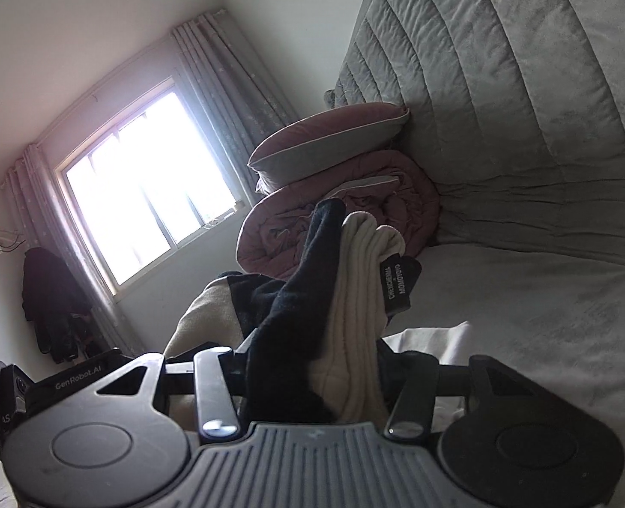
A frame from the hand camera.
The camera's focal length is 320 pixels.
What is the depth value of the dark hanging coat @ column 50, row 306? A rough figure will do. Use a full sentence. -> From the viewpoint of this photo, the dark hanging coat @ column 50, row 306 is 6 feet away.
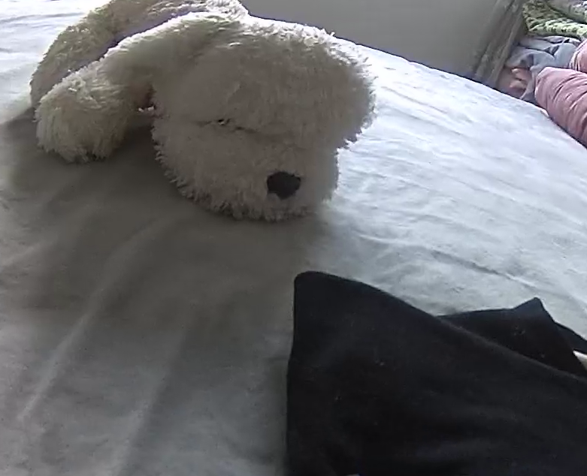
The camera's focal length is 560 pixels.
What is the depth value of the white plush dog @ column 234, row 109? A rough figure will do. Use a full sentence. -> From the viewpoint of this photo, the white plush dog @ column 234, row 109 is 1 foot away.
